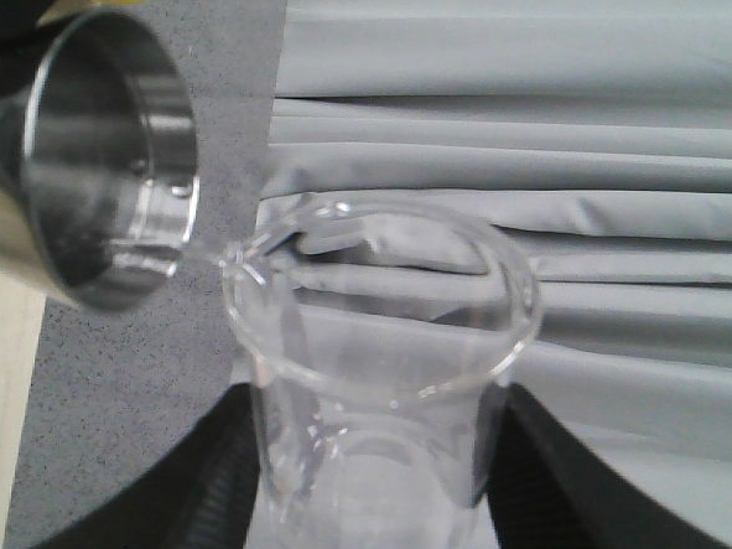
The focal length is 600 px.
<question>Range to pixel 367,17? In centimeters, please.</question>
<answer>It's 68.6 centimeters away.</answer>
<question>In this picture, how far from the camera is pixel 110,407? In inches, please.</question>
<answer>Roughly 17.3 inches from the viewpoint.</answer>
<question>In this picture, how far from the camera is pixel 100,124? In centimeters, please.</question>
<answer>Depth: 11.6 centimeters.</answer>
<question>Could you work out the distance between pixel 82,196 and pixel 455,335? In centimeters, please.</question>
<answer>Close to 8.3 centimeters.</answer>
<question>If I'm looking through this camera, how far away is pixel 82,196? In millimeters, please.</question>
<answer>115 millimeters from the camera.</answer>
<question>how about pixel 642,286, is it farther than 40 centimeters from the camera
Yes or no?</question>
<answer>Yes.</answer>
